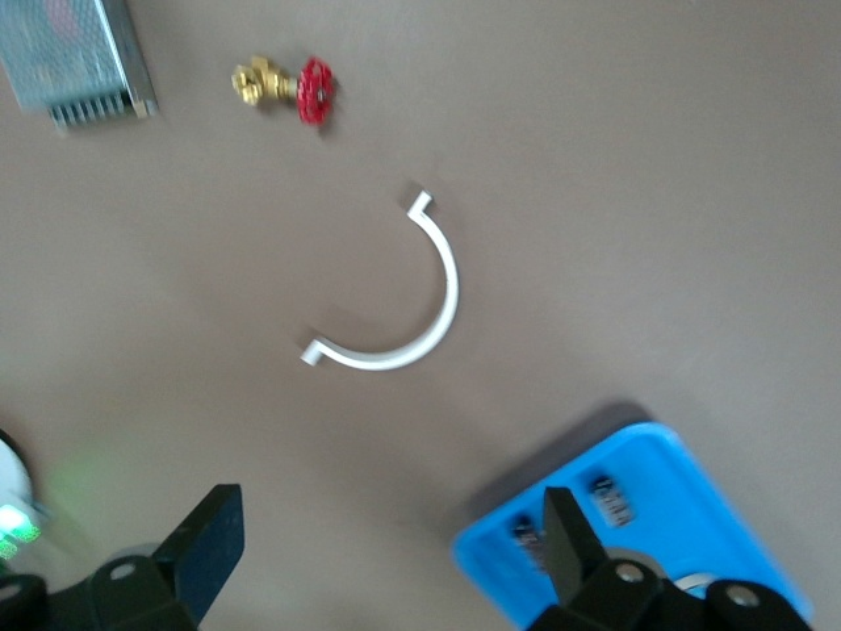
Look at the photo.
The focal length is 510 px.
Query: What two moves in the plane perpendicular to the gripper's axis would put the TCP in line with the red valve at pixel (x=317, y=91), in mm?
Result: 78 millimetres left; 228 millimetres up
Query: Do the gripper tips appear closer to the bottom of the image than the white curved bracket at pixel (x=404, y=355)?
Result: yes
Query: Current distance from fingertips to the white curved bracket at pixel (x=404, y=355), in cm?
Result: 32.5 centimetres
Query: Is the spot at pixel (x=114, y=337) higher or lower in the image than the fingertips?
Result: higher
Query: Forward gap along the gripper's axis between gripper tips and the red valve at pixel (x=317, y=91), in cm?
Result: 27.3 centimetres
